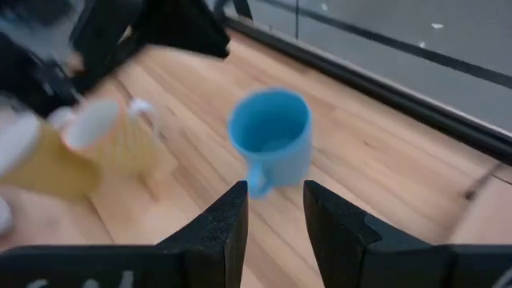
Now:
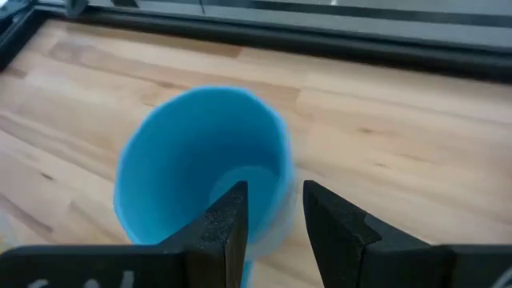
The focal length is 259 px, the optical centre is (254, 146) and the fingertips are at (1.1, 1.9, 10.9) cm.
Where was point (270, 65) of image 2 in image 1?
[322, 85]
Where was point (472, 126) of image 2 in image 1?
[429, 160]
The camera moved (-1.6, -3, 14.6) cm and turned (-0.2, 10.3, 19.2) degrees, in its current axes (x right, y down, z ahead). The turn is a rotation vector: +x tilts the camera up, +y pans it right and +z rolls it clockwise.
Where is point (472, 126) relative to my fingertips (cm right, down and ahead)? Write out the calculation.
In image 1: (429, 160)
Lens distortion: small
With the camera's turn undone = (429, 160) rotated by (0.2, -10.3, -19.2) degrees = (364, 112)
Shift in x = 364 - 472 = -108 px
Pixels from centre = 364 - 254 = 110 px
Depth = (focal length * move right - pixels from centre * move ahead) / shift = (259 * (-1.6) - 110 * 14.6) / (-108) = (-414.4 - 1606) / (-108) = -2020.4 / (-108) = 18.7 cm
Right of the camera ~ 15.9 cm
Down from the camera ~ -1.4 cm
From the fingertips = (right, down, depth) - fingertips = (15.9, -1.4, 18.7) - (1.1, 1.9, 10.9) = (14.8, -3.3, 7.8) cm
Would the fingertips close on that exact spot? no
